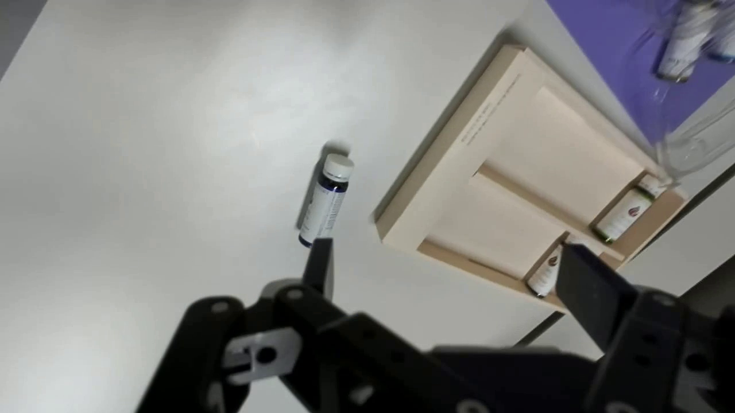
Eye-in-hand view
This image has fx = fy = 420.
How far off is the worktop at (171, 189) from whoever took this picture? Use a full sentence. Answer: Measured from the camera, the worktop at (171, 189) is 31.5 centimetres away.
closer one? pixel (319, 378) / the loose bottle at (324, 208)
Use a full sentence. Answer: Between pixel (319, 378) and the loose bottle at (324, 208), the one closer to the camera is pixel (319, 378).
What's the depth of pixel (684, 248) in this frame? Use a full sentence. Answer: The range from the camera to pixel (684, 248) is 55.4 centimetres.
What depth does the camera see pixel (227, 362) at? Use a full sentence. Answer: The camera is separated from pixel (227, 362) by 9.4 centimetres.
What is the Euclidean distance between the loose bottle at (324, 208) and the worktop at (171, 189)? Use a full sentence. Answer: As the crow flies, the loose bottle at (324, 208) to the worktop at (171, 189) is 11.5 centimetres.
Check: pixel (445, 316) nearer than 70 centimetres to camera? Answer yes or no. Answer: Yes
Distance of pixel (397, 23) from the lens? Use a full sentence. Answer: The camera's distance to pixel (397, 23) comes out to 29.6 centimetres.
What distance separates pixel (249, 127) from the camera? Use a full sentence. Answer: The estimated depth of pixel (249, 127) from the camera is 30.7 centimetres.
